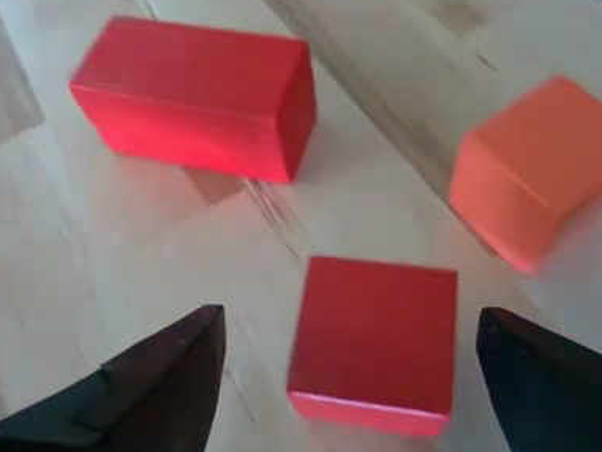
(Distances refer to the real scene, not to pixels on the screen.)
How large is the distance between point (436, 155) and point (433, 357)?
0.074 metres

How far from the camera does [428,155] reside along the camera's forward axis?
15.0cm

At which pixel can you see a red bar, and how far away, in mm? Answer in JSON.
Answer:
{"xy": [196, 97], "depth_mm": 133}

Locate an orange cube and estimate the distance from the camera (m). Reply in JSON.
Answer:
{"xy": [549, 168], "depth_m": 0.109}

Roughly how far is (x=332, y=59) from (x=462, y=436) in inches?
4.86

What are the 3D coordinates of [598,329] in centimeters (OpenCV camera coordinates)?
(7.2, 2.5, 12.0)

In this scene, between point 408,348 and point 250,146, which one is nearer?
point 408,348

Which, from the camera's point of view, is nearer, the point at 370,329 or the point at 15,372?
the point at 370,329

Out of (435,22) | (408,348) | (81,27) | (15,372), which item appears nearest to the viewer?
(408,348)

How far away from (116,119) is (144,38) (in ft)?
0.078

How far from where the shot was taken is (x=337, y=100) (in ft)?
0.541

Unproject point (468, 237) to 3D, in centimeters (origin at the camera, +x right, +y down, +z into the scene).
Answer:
(4.5, 0.3, 13.6)

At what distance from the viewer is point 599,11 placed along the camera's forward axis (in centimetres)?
17.1

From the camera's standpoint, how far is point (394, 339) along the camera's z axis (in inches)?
3.77

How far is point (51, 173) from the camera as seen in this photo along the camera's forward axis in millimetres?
164

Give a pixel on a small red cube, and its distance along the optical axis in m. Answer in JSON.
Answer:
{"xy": [373, 343], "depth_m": 0.096}

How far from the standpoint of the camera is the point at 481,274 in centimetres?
13.1

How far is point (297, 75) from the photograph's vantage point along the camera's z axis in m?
0.137

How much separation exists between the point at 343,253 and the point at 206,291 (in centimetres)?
3.8

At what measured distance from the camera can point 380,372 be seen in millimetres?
93
